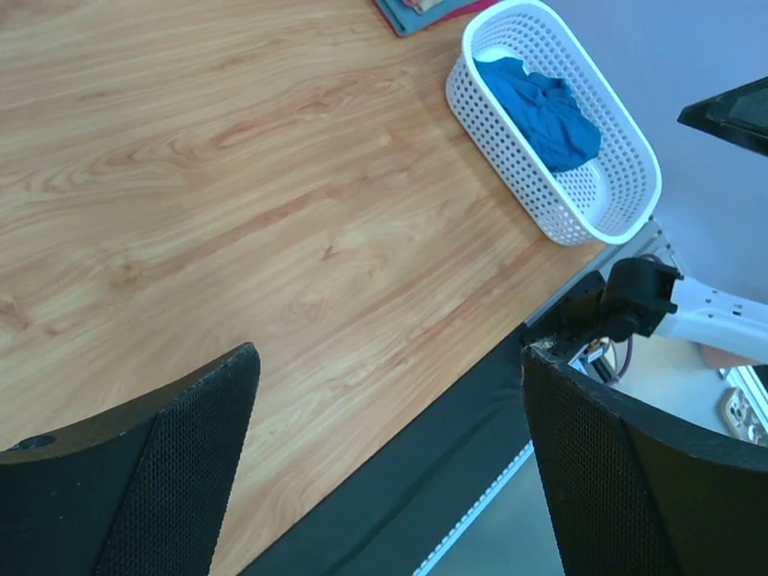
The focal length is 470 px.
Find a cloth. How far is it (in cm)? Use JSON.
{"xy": [540, 105], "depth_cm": 64.9}
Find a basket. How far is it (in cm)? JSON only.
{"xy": [601, 201], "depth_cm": 75.1}
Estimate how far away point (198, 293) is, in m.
0.44
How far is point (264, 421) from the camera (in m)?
0.44
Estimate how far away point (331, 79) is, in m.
0.57
